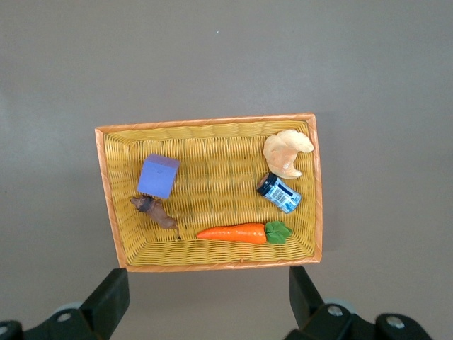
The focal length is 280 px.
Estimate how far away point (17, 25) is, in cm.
52.7
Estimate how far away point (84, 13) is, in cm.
52.0
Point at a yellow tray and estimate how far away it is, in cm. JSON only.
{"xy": [114, 213], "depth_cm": 50.9}
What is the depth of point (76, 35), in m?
0.527
